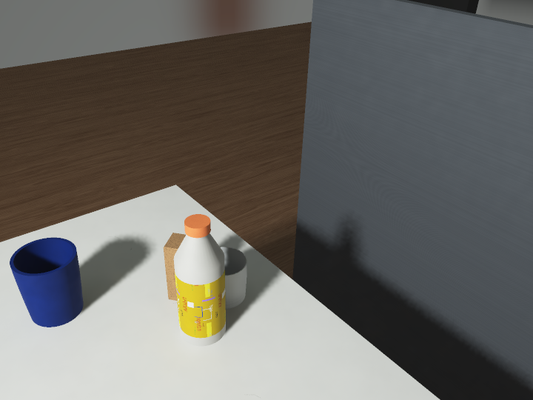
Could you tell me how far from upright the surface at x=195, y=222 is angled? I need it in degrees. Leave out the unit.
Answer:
90
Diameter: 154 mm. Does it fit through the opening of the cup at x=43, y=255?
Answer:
no
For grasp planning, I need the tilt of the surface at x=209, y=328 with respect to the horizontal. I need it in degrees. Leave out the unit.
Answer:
90
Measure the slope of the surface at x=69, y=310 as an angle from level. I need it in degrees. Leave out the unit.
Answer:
85
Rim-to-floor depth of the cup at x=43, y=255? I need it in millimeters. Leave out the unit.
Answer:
89
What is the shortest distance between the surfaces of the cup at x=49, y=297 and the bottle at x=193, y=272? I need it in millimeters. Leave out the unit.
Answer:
136
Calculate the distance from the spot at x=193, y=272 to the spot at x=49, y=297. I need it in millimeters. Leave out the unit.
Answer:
201
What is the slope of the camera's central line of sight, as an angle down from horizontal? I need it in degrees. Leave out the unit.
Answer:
32
